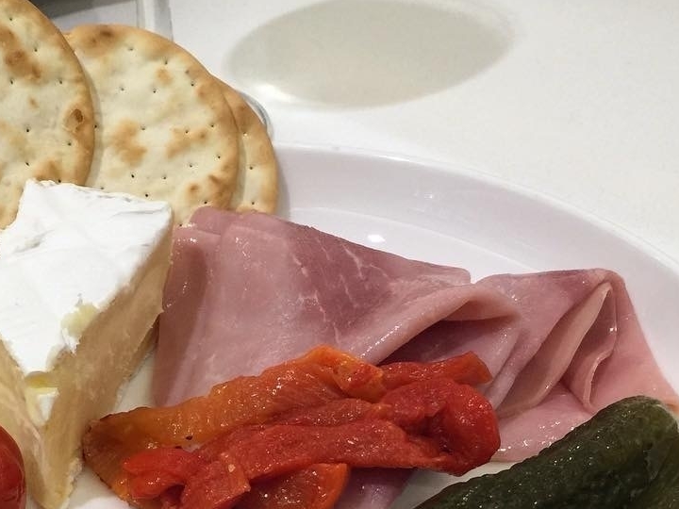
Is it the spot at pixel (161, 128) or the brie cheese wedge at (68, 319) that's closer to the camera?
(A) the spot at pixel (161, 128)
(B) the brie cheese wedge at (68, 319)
B
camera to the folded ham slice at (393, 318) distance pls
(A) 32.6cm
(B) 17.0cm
A
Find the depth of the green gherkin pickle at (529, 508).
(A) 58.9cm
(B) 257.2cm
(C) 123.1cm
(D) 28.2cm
D
